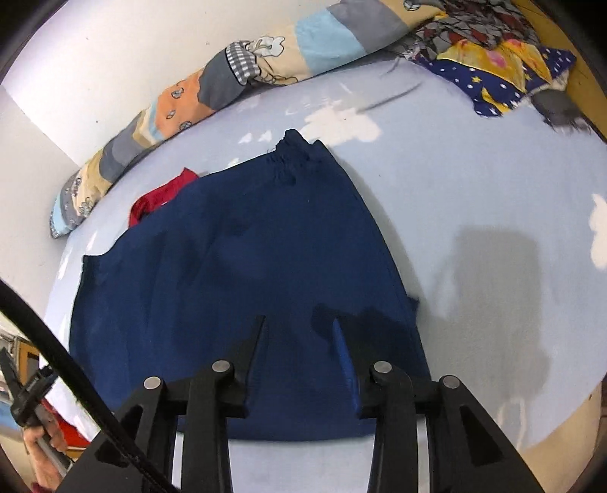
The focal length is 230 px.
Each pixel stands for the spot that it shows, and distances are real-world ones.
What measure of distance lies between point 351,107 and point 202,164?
279 mm

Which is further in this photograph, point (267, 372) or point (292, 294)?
point (292, 294)

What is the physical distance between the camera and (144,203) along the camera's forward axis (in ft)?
1.121

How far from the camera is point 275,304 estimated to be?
0.564 feet

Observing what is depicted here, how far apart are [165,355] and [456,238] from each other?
274 millimetres

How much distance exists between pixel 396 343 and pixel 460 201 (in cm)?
15.0

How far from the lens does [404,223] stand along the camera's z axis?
190 millimetres

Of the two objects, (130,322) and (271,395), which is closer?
(271,395)

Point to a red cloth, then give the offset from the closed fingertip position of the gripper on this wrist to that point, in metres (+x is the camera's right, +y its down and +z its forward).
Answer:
(159,197), offset (-0.247, -0.148, 0.217)

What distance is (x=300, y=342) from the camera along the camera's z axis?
152 millimetres

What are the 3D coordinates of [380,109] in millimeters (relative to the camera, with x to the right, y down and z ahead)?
(120, -225, 276)

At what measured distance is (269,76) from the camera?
0.412m

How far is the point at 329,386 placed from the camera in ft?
0.435

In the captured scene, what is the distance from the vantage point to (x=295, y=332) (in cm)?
15.7

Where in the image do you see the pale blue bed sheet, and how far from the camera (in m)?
(493, 189), 0.167 m

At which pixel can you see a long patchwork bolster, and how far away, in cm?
(213, 87), 42.5 cm

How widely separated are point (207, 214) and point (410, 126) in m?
0.275

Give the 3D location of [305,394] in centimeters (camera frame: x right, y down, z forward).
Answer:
(0.4, 8.7, 13.3)

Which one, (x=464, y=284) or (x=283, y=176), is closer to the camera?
(x=464, y=284)

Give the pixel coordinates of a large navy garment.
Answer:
[247, 247]

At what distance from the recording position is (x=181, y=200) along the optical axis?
0.275m
